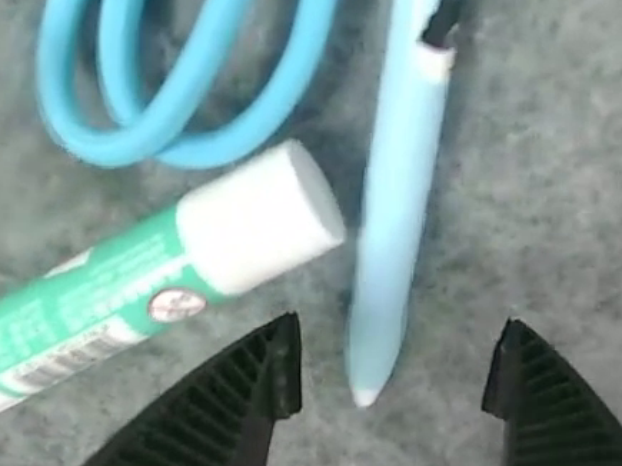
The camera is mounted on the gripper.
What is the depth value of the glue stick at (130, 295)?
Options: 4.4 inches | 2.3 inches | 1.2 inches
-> 4.4 inches
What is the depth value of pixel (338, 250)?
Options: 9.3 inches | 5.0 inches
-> 5.0 inches
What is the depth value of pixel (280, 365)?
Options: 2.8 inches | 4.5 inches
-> 4.5 inches
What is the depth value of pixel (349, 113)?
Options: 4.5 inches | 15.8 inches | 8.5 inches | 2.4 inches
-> 4.5 inches
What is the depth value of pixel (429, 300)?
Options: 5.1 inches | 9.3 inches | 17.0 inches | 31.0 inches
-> 5.1 inches
